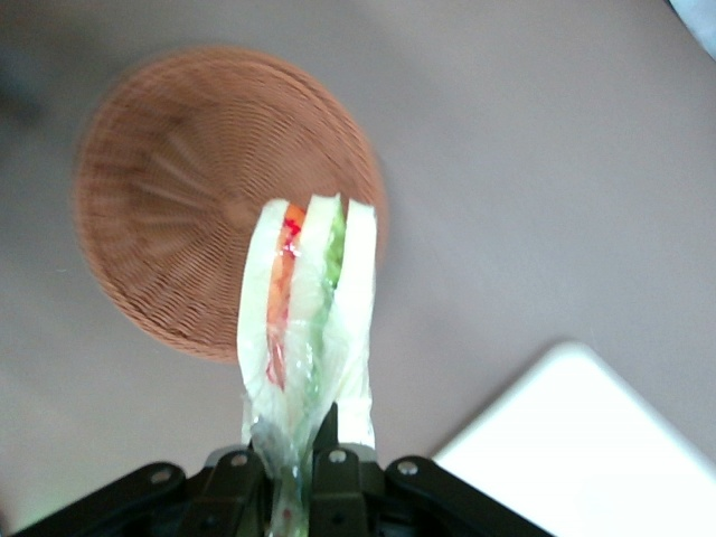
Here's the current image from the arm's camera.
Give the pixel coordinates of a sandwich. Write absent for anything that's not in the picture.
(x=308, y=314)
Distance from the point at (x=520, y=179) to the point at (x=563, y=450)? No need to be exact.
0.33 metres.
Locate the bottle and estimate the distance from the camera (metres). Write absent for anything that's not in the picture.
absent
